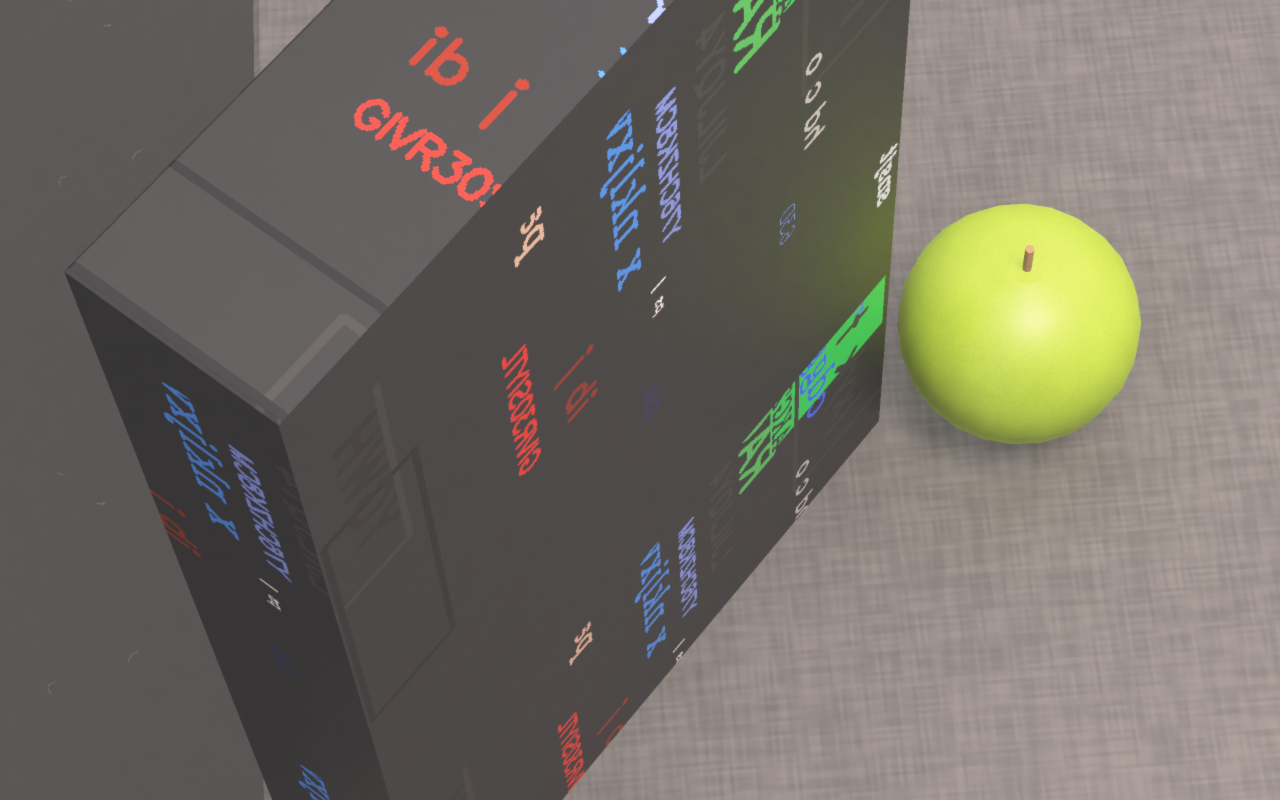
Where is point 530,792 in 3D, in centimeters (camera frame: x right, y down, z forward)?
(-2.8, 10.1, 79.8)

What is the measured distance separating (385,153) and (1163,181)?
39.6 centimetres

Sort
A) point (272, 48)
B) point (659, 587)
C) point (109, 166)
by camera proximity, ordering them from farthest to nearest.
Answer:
point (109, 166) > point (272, 48) > point (659, 587)

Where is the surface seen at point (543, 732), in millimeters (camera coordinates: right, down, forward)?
(-24, 83, 777)

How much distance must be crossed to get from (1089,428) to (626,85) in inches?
12.63

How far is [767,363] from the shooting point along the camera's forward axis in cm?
75.9

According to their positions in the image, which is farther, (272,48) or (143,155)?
(143,155)

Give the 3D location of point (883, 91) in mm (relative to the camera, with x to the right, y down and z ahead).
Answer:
(56, -71, 715)

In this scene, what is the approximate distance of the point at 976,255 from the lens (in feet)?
2.730

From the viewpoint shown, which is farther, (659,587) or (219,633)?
(659,587)

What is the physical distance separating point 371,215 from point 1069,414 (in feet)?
1.055

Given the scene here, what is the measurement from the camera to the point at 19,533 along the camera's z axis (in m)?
1.646

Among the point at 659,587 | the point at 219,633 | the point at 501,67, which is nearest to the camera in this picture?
the point at 501,67

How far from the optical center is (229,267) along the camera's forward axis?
55.8 cm

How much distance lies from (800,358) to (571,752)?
0.121 meters

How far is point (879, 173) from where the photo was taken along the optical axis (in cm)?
74.7

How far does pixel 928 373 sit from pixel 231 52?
3.324 feet

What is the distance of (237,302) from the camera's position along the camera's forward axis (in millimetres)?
554

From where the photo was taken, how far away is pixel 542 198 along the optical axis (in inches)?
23.00

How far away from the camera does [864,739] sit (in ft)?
2.729

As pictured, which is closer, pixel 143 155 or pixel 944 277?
pixel 944 277

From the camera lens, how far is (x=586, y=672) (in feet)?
2.555

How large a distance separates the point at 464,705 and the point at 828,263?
14.0 centimetres
